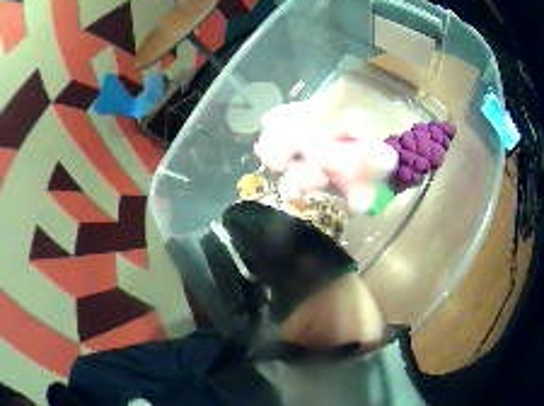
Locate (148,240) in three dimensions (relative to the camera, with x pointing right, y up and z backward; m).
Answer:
(-0.989, -0.336, -1.313)

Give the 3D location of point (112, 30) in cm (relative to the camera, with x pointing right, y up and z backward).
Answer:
(-143.6, 168.6, -87.3)

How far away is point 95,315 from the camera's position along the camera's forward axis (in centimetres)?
63.1

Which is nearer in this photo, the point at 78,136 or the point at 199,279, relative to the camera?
the point at 199,279

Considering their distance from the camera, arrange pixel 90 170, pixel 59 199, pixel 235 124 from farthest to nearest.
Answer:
pixel 90 170 > pixel 59 199 > pixel 235 124

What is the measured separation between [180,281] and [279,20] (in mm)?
1675

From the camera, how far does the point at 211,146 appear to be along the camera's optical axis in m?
0.238

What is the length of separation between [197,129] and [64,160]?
1.551 metres

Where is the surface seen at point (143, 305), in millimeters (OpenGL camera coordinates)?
(-784, -707, -951)

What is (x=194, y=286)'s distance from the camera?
160 mm

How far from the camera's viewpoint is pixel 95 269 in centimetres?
78.4

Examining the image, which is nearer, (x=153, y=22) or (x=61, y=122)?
(x=61, y=122)

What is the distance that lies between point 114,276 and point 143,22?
7.982 ft

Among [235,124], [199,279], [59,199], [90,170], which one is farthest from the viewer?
[90,170]

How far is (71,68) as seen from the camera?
2.473 feet

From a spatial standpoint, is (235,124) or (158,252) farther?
(158,252)

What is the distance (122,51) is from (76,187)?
1.483 meters

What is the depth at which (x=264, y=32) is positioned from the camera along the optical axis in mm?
178

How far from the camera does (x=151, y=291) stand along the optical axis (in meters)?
1.073

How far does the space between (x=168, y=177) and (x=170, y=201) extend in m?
0.032

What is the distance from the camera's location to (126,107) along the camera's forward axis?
3.734 feet

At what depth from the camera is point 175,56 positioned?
5.242 ft

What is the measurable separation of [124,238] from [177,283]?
0.564m
